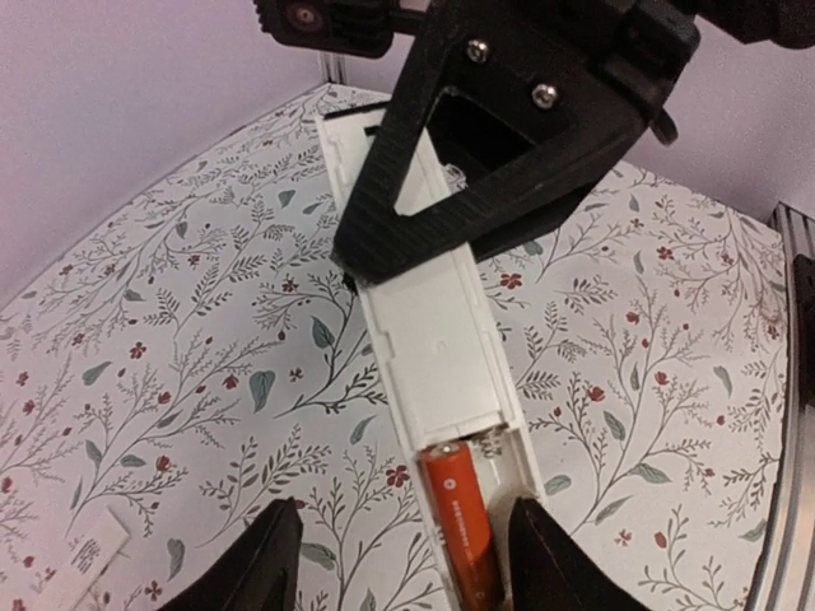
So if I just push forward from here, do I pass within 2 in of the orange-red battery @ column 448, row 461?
yes

